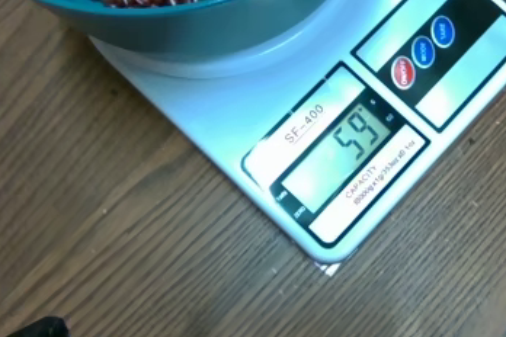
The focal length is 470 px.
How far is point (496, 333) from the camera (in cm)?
20.4
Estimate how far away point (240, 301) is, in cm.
21.3
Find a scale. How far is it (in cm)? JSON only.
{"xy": [324, 114], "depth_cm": 21.3}
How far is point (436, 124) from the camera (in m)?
0.214
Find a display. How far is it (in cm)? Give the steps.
Pixel: (351, 141)
Edges: (296, 197), (374, 117)
Apparent size = sqrt((374 - 296)^2 + (197 - 117)^2) = 112 px
Physical size: about 5.0 cm
Depth = focal length * physical size / apparent size = 470 * 5.0 / 112 = 21.0 cm
